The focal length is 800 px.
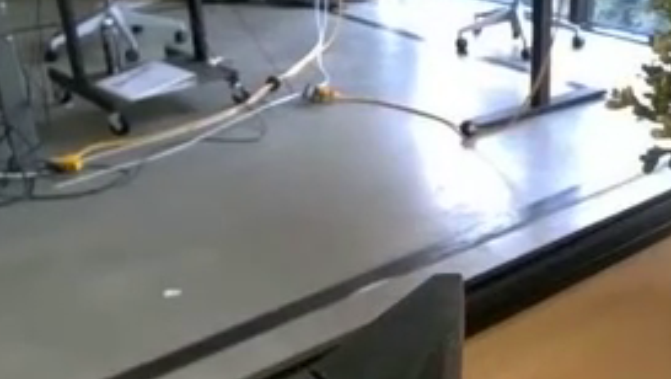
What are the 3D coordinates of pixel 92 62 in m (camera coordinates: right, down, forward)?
(-0.987, -0.531, 3.583)

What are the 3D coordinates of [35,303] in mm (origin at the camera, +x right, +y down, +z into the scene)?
(-711, 277, 2131)

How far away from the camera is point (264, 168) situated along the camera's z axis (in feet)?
9.287

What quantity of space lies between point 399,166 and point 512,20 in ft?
4.887

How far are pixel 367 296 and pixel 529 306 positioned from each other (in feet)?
5.297

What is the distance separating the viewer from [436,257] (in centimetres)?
217.6

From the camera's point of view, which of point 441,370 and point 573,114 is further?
point 573,114

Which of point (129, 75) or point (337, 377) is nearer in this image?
point (337, 377)

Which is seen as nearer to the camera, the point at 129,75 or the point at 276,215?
the point at 276,215

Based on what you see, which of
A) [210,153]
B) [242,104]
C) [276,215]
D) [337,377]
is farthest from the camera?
[242,104]

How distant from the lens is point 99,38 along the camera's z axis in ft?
11.976

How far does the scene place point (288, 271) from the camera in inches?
85.59

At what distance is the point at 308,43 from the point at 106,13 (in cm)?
92.0

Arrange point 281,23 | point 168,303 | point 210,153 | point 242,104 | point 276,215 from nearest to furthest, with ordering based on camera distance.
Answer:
point 168,303 < point 276,215 < point 210,153 < point 242,104 < point 281,23

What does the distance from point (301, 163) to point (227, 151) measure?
31.7 cm

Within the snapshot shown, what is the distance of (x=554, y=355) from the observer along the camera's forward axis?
1.249 ft

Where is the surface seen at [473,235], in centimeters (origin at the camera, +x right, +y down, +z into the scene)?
(39.9, 13.2, 228.0)

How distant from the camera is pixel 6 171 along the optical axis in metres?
2.903

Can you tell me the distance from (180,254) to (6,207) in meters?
0.700

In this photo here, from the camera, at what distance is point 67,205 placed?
2666 mm

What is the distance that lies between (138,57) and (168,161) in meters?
0.846

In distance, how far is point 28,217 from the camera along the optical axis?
8.502ft

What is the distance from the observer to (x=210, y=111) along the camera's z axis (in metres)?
3.328
